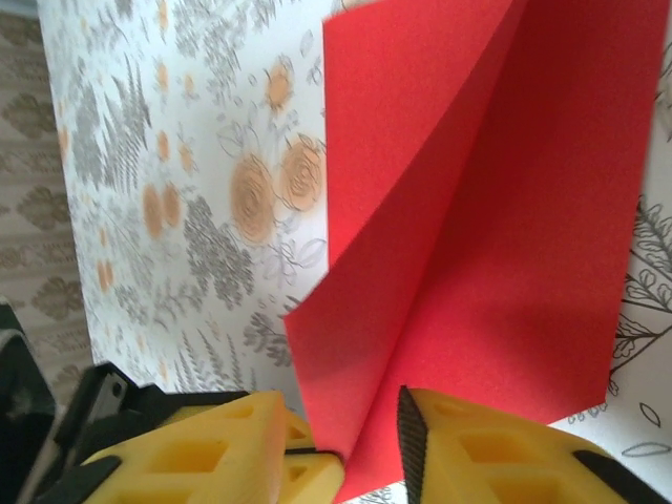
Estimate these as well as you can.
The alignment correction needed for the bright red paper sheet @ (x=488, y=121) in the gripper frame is 36 millimeters right and 58 millimeters up.
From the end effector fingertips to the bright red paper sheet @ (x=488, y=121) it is 77 millimeters.
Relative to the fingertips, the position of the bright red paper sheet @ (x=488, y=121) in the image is higher.
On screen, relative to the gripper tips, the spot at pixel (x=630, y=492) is lower.
